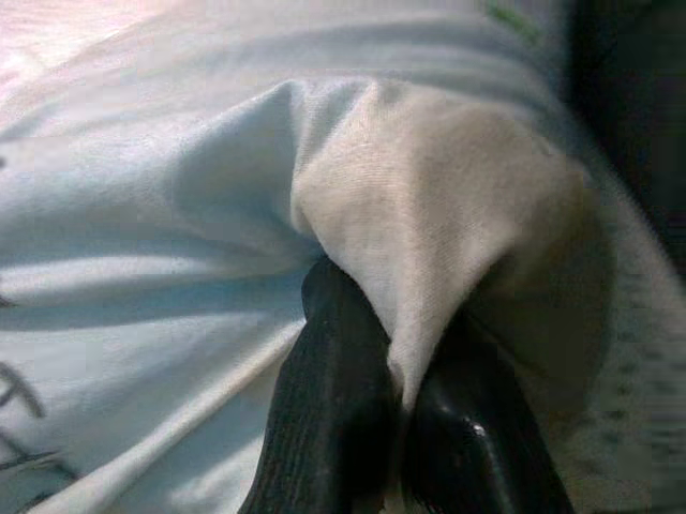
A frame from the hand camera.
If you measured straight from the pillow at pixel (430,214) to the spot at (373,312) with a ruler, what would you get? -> 1.6 cm
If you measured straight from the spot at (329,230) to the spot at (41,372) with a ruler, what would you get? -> 8.2 cm
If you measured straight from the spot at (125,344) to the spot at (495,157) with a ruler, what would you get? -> 8.9 cm
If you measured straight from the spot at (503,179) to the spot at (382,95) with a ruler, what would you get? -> 2.5 cm
